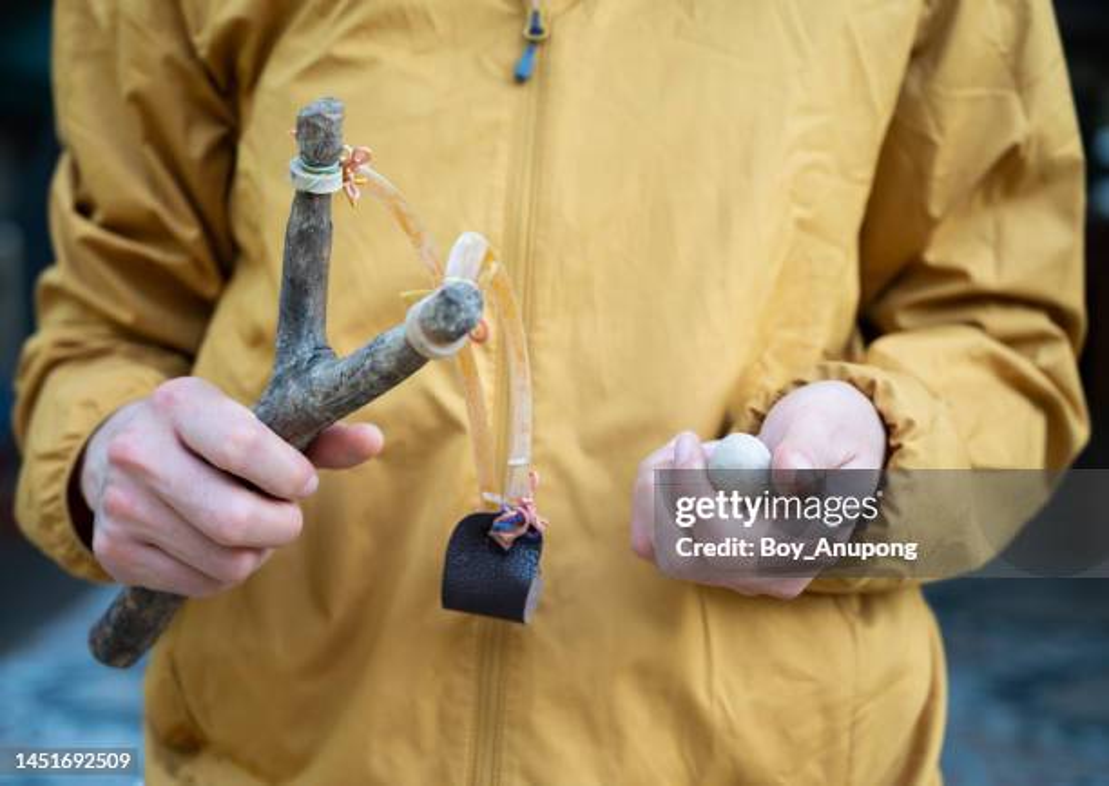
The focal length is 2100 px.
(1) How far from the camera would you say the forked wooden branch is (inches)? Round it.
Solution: 38
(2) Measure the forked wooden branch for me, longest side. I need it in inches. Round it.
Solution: 11
